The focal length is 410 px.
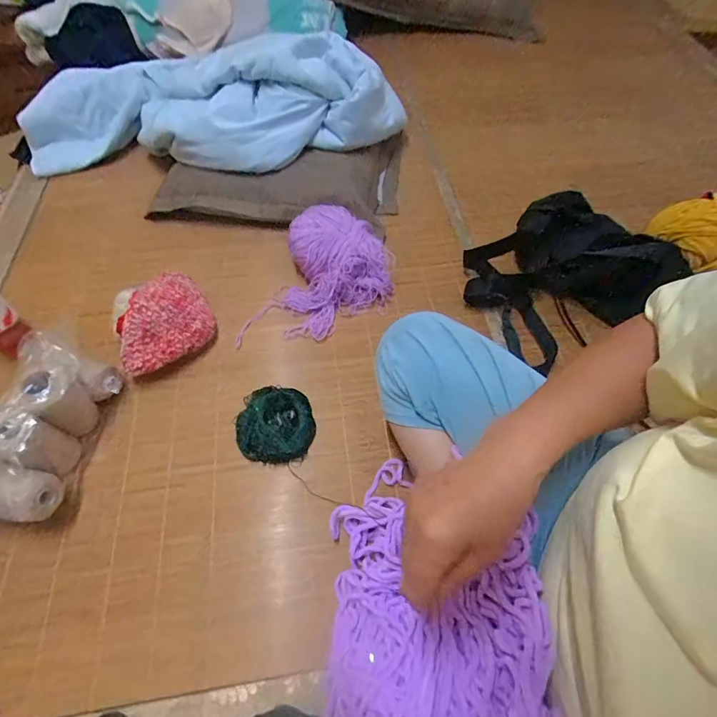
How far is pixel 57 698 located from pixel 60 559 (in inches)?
5.51

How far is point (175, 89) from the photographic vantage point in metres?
0.884

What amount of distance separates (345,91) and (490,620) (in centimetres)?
84.5

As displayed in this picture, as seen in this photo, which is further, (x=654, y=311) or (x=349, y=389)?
(x=349, y=389)

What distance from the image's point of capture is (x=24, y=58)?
1.228 meters

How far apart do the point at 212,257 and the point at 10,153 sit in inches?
37.73

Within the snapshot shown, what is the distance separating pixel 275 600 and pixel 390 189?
2.532ft

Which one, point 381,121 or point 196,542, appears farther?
point 381,121

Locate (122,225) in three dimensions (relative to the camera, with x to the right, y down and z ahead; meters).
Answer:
(-0.453, -0.255, 0.791)

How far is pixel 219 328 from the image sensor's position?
690 millimetres

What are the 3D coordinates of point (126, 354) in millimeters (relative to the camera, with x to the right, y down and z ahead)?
(-337, -6, 599)

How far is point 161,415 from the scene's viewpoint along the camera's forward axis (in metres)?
0.604

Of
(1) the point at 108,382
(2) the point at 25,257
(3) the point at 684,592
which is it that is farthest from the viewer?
(2) the point at 25,257

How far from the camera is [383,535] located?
19.56 inches

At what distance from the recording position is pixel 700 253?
68.0cm

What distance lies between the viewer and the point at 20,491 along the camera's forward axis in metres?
0.460

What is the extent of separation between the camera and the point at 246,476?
560 mm

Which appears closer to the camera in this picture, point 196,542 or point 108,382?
point 196,542

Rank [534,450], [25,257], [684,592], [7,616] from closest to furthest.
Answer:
[684,592]
[534,450]
[7,616]
[25,257]

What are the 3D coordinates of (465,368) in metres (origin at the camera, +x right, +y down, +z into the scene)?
(0.124, 0.012, 0.477)

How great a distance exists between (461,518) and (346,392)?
360 mm

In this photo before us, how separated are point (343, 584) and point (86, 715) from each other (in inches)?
11.43

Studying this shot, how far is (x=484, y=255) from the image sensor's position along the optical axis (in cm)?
70.9
